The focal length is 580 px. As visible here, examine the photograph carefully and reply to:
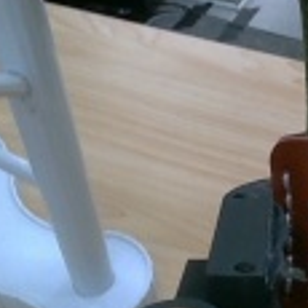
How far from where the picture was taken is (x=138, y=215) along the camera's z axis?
337mm

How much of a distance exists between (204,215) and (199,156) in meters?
0.049

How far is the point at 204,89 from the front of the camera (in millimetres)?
415

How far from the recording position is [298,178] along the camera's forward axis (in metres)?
0.083

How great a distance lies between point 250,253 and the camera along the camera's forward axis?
0.076 m

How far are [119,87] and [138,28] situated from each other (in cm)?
7.7

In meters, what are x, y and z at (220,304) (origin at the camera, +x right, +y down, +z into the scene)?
(0.009, 0.019, 0.073)

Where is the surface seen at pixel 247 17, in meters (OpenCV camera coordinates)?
(0.268, -0.386, 1.660)

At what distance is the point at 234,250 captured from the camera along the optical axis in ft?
0.257

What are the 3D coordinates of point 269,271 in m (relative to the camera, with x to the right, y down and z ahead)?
(0.015, 0.015, 0.074)

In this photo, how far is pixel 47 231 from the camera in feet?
1.046

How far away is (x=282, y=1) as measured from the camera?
5.631ft

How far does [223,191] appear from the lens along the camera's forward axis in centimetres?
34.2

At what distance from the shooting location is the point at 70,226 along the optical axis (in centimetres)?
25.6

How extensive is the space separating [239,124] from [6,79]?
0.215 meters

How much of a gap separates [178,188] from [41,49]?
165 millimetres
